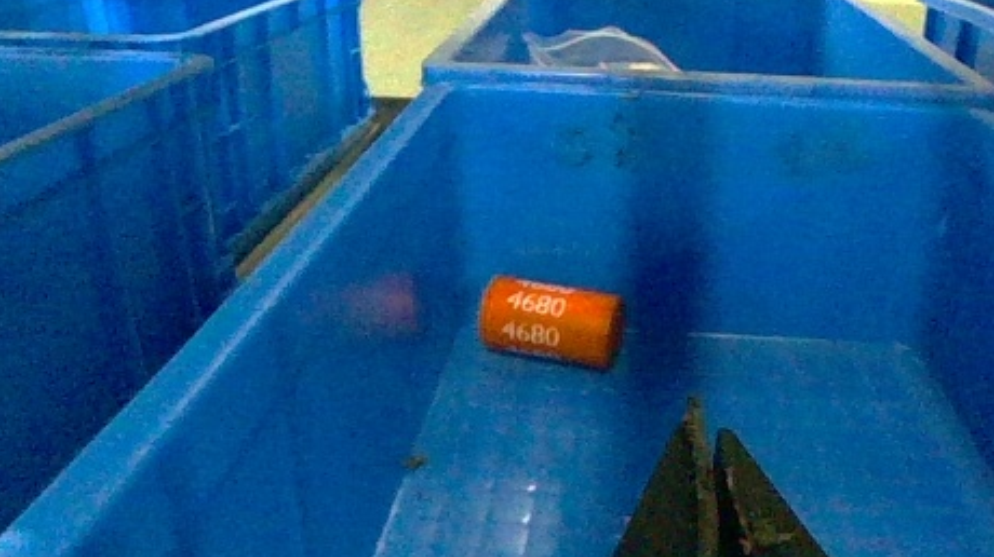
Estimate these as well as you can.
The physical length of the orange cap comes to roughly 8 centimeters.
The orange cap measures 4 centimeters across.
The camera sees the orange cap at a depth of 50 centimeters.
